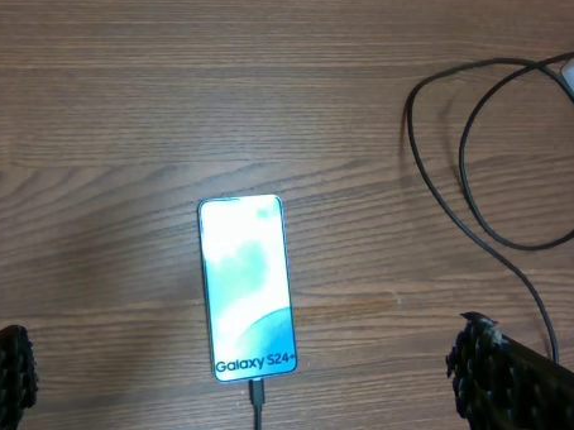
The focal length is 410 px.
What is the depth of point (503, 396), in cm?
7.8
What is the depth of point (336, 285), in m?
0.39
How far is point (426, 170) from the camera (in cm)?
41.4
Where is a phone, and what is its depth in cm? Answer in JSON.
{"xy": [245, 264], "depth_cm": 36.4}
